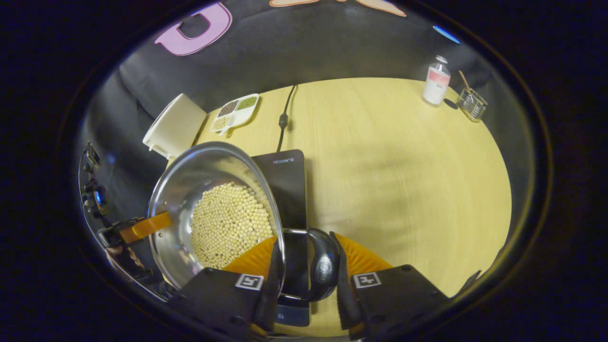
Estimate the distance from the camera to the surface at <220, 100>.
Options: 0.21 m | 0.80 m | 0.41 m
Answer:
0.41 m
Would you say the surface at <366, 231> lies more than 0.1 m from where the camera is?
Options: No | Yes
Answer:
Yes
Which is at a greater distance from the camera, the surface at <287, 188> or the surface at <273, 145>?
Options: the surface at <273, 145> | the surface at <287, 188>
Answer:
the surface at <273, 145>
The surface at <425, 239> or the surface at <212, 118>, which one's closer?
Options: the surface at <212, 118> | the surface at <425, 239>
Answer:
the surface at <425, 239>
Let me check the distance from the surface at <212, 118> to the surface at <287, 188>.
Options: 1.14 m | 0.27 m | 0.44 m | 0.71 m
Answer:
0.44 m
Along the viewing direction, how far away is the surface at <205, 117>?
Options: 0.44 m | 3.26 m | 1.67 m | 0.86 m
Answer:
0.44 m
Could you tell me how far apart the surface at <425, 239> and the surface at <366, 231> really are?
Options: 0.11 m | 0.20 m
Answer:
0.11 m
